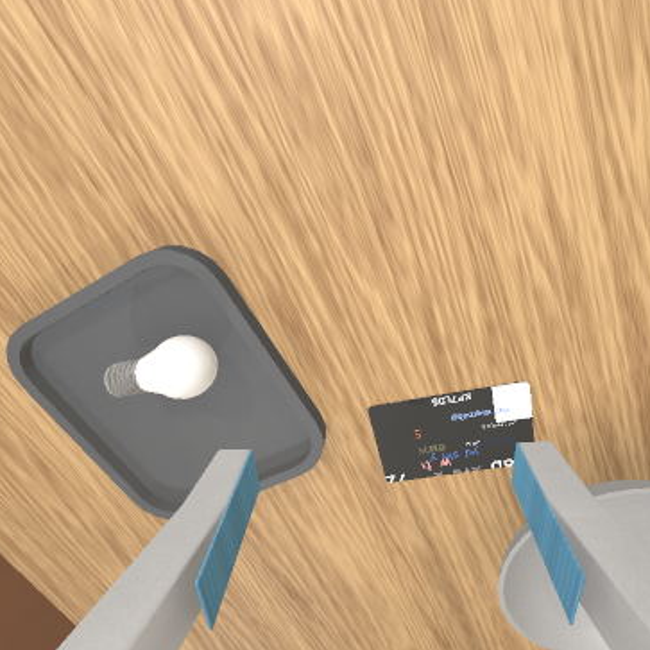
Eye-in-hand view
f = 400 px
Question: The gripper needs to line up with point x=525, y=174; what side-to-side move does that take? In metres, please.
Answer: right 0.061 m

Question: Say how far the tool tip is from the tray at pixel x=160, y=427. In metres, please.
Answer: 0.161 m

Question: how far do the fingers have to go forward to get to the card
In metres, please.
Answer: 0.085 m

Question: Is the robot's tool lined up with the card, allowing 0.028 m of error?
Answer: no

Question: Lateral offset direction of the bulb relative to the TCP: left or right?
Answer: left

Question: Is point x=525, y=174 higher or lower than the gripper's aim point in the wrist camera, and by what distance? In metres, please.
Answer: up 0.077 m

